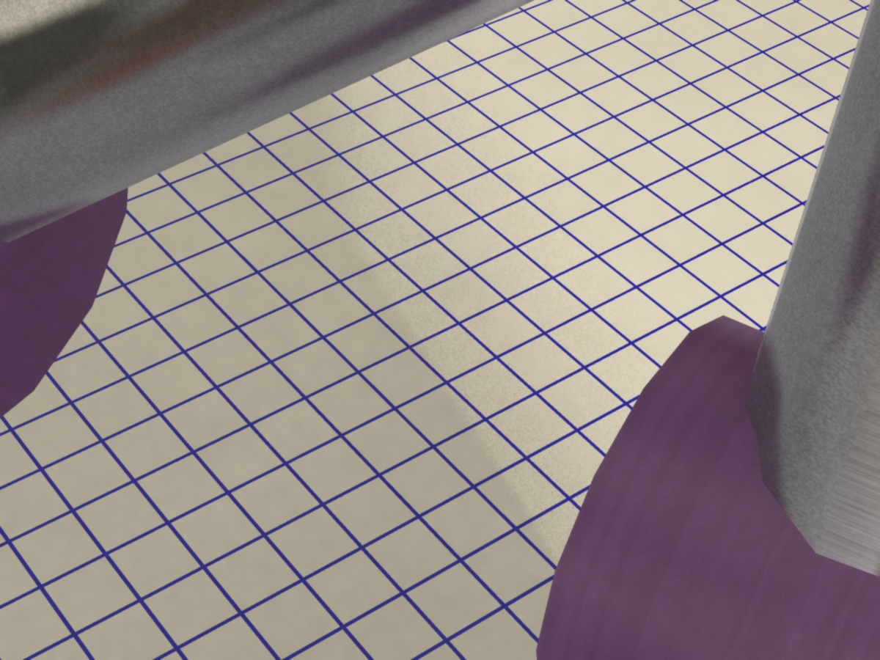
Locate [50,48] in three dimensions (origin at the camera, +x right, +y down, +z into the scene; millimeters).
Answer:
(-59, -43, 248)

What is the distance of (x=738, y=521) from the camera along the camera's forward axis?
29.3 centimetres

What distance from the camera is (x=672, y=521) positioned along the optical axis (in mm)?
296

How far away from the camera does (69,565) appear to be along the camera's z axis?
1.855 feet

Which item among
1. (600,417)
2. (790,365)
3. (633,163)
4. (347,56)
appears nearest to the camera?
(347,56)

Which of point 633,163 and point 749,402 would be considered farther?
point 633,163

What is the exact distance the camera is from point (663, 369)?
12.29 inches

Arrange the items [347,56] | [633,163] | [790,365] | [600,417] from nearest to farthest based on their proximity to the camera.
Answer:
[347,56]
[790,365]
[600,417]
[633,163]

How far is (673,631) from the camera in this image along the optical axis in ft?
0.968

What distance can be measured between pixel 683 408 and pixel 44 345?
121 millimetres

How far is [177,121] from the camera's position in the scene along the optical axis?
0.260 m

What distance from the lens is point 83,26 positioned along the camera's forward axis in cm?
24.6

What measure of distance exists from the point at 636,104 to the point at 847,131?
0.513 meters

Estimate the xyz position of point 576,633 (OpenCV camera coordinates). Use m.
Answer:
(0.026, 0.057, 0.308)

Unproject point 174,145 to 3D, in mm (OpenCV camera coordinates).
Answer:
(-44, -30, 269)

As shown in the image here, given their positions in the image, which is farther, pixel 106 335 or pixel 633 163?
pixel 633 163

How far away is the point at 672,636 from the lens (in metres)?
0.296

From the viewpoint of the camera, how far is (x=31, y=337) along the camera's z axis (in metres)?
0.302

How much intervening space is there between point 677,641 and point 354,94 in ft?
1.718

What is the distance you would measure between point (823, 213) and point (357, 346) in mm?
384

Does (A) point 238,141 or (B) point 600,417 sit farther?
(A) point 238,141

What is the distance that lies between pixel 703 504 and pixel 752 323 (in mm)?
381
